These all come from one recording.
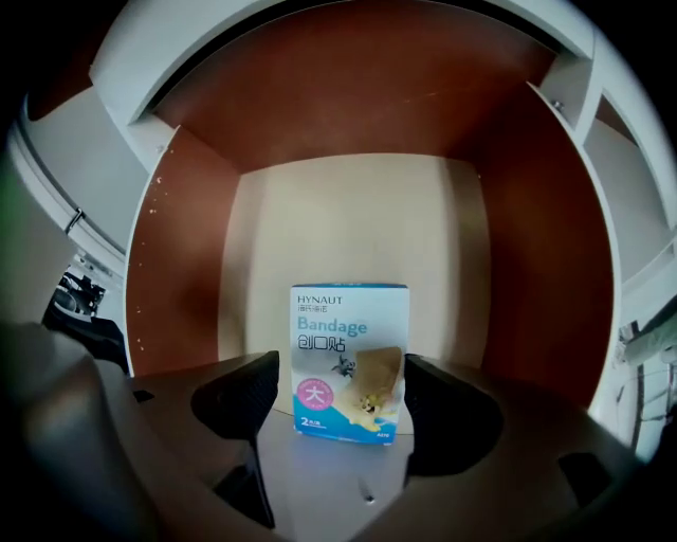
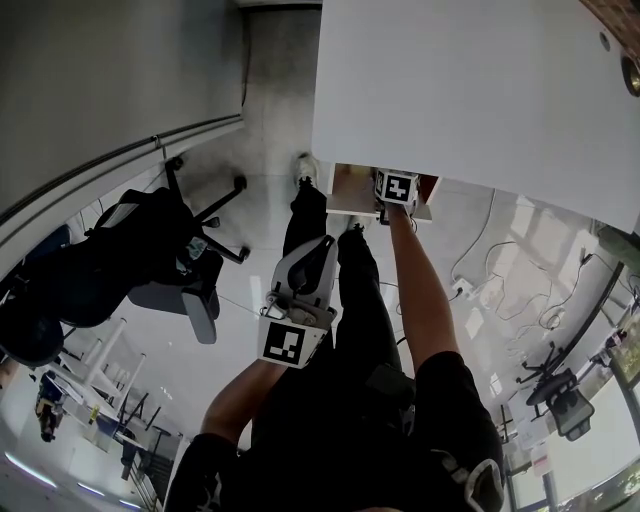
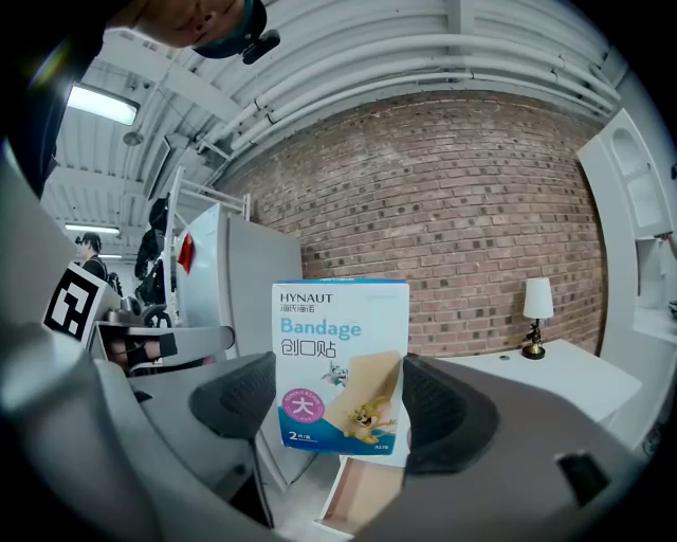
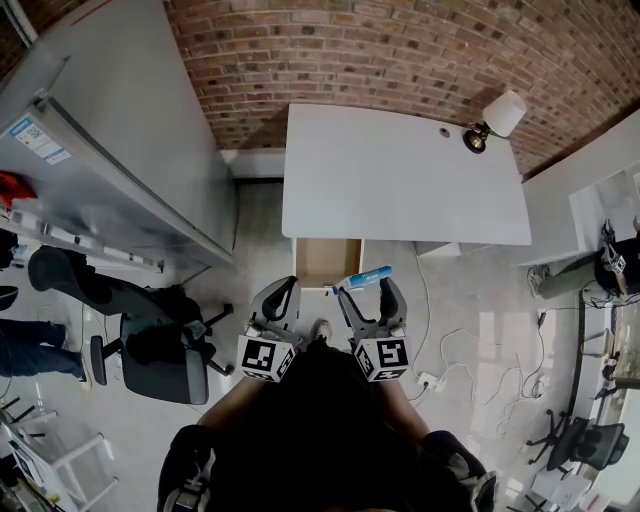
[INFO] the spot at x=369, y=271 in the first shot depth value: 12.4 centimetres
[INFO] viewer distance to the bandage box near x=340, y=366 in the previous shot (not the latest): 8.1 centimetres
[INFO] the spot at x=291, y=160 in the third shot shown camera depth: 111.7 centimetres
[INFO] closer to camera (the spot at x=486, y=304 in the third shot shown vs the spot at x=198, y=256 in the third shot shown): the spot at x=198, y=256 in the third shot shown
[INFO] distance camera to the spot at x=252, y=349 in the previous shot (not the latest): 55.3 centimetres
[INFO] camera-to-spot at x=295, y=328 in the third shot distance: 8.7 centimetres
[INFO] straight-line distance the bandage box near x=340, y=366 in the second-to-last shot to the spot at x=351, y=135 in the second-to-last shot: 133.3 centimetres
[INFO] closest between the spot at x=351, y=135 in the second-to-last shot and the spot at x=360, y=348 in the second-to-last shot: the spot at x=360, y=348 in the second-to-last shot
